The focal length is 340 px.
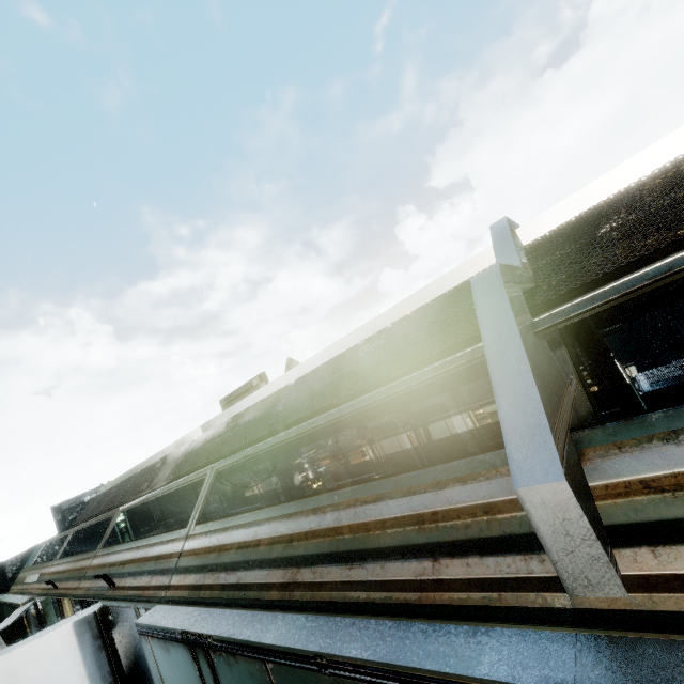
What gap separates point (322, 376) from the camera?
486 centimetres

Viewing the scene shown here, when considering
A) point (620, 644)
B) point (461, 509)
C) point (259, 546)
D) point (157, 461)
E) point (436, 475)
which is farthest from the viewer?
point (157, 461)

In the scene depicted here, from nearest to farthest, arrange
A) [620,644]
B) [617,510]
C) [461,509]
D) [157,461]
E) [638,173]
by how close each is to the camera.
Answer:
[620,644] < [617,510] < [461,509] < [638,173] < [157,461]

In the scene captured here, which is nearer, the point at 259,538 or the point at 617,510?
the point at 617,510

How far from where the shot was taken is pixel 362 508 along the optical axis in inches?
82.2

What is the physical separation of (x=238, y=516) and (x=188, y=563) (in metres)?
0.80

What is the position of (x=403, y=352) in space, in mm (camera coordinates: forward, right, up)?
(3715, 668, -110)

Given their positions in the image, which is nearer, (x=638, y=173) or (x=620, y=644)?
(x=620, y=644)

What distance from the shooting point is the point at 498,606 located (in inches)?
52.2

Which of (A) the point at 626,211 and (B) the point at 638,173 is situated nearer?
(A) the point at 626,211

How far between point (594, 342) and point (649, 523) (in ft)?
18.3

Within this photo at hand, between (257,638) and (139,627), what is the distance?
1.88m

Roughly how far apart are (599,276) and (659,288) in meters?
5.07

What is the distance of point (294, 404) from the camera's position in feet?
16.1

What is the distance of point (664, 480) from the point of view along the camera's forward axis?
3.88 feet

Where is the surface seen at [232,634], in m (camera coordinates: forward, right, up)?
(2.08, -0.67, -1.77)

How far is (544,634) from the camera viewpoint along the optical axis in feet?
3.79

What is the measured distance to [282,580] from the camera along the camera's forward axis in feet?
7.38

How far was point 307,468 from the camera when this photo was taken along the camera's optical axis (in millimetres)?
11492

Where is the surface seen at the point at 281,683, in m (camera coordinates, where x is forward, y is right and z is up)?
(1.80, -0.32, -1.80)

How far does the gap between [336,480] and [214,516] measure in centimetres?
850

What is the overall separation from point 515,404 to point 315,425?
1864 mm

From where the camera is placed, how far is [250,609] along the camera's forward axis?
2.25 m
